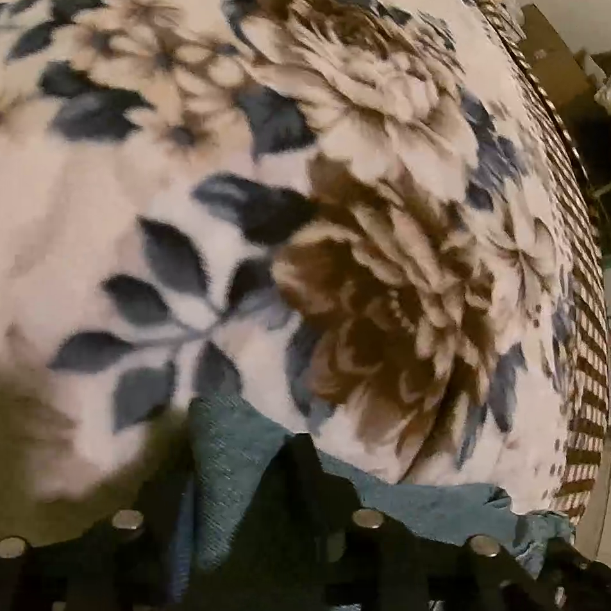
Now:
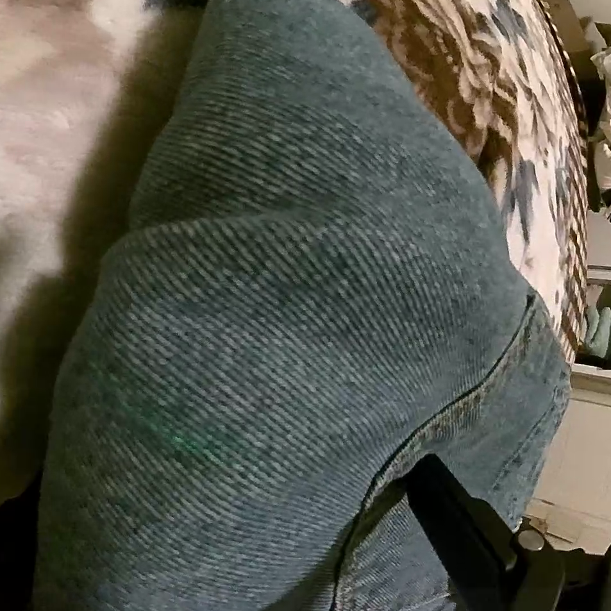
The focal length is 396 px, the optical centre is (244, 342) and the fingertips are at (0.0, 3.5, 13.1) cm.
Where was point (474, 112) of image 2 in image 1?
[435, 362]
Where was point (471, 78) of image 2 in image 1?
[435, 318]
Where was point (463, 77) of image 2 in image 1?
[422, 329]
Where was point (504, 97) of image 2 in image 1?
[477, 303]
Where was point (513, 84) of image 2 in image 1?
[489, 274]
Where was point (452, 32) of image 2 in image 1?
[412, 275]
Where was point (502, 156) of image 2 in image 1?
[464, 389]
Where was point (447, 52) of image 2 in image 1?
[403, 314]
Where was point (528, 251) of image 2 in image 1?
[510, 438]
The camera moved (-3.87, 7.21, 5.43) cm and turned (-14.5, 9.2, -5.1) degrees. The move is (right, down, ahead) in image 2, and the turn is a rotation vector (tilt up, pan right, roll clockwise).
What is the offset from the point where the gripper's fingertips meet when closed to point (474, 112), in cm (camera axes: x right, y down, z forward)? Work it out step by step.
Same point in image 1: (435, 362)
Lens distortion: too large to triangulate
Depth by eye: about 13.0 cm
Right of the camera: about 10.1 cm
Down from the camera: about -10.1 cm
From the fingertips = (right, down, depth) - fingertips = (10.1, -10.1, 13.0) - (0.0, 3.5, 13.1) = (10.1, -13.6, -0.1) cm
Is that point where the fingertips would close? no
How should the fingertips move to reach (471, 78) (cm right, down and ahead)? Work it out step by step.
Same point in image 1: (435, 318)
Lens distortion: too large to triangulate
Depth by eye: about 12.9 cm
Right of the camera: about 10.4 cm
Down from the camera: about -12.1 cm
From the fingertips = (right, down, depth) - fingertips = (10.4, -12.1, 12.9) - (0.0, 3.5, 13.1) = (10.4, -15.6, -0.2) cm
Is that point where the fingertips would close? no
